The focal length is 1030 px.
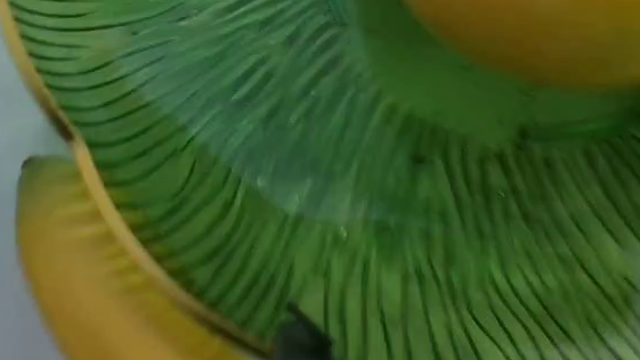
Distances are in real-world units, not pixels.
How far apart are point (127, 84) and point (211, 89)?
2.0 centimetres

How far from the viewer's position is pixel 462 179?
241 millimetres

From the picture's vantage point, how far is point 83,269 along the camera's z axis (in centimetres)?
20.9

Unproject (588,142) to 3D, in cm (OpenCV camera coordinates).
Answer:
(5.9, -0.8, 23.8)

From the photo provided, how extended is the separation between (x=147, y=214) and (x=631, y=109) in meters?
0.109

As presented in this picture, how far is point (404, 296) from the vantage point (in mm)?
232

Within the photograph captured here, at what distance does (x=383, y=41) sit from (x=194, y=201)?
6.1cm

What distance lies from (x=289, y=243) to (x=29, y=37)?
3.09 inches

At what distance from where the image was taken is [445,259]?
0.236 m

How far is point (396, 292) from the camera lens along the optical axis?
0.762ft

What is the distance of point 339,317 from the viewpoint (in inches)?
8.98

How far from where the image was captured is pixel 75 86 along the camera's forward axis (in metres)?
0.239

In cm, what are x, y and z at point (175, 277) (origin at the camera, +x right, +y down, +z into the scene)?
(-3.1, 2.1, 22.0)

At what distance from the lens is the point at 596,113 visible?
0.782 ft

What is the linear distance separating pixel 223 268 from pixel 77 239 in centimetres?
3.4

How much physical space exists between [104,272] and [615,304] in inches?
4.24

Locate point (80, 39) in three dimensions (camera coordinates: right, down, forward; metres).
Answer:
(-0.058, -0.034, 0.244)

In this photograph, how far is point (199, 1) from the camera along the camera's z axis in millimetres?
256
